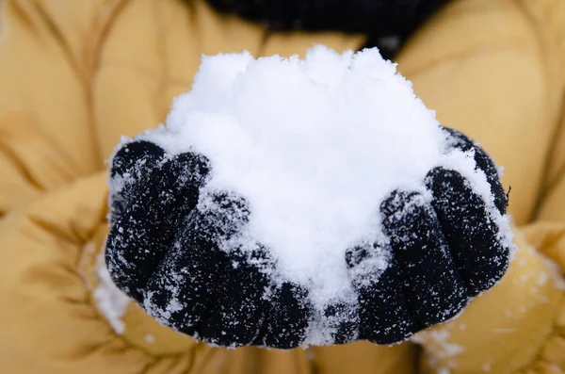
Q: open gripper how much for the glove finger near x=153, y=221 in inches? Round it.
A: 1 inch
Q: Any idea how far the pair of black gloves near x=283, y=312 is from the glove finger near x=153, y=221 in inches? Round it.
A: 3 inches
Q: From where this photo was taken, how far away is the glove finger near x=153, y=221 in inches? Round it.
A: 12 inches
